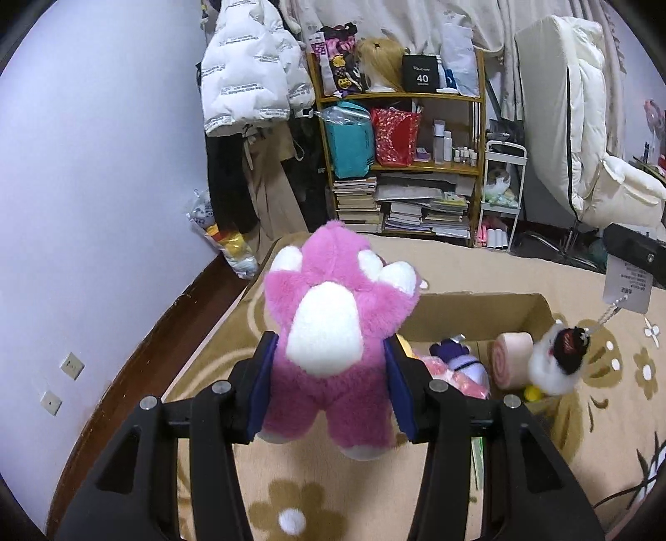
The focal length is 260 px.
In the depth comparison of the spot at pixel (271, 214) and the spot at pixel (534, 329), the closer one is the spot at pixel (534, 329).
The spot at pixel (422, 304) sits 29.9 centimeters from the camera.
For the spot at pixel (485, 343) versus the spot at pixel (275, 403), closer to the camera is the spot at pixel (275, 403).
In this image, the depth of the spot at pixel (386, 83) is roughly 82.8 centimeters.
